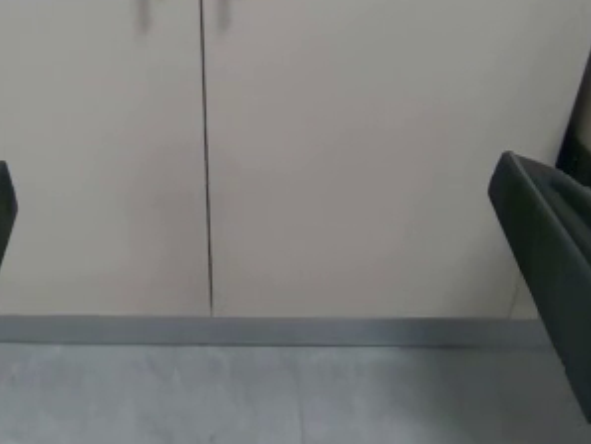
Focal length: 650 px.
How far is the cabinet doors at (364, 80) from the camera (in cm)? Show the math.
Real span ≈ 40.1 cm
Edge pixels: (207, 80), (576, 80)
Span in pixels = 576 − 207 = 369 px
Distance = focal length × real span ÷ span in pixels = 650 × 40.1 ÷ 369 = 70.6 cm
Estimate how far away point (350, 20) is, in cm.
66.7
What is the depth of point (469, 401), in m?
0.93
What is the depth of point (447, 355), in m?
0.99
